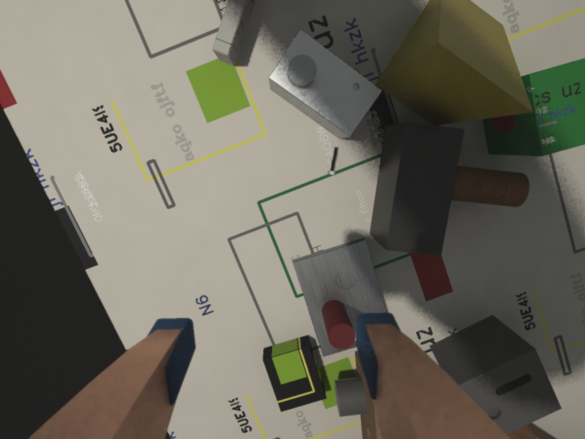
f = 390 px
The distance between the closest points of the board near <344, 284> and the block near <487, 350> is 4.3 centimeters.
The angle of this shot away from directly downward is 11 degrees.
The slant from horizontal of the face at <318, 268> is 0 degrees.
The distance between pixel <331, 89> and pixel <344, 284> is 18.2 centimeters.
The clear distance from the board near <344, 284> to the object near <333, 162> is 6.6 centimeters.
